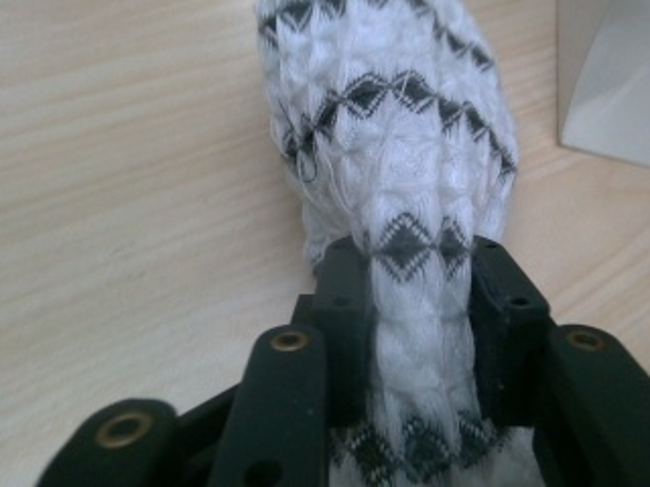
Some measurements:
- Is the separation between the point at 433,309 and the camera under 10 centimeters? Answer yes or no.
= yes
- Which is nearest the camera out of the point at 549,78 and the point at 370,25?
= point at 370,25
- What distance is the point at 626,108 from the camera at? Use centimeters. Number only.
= 16.8
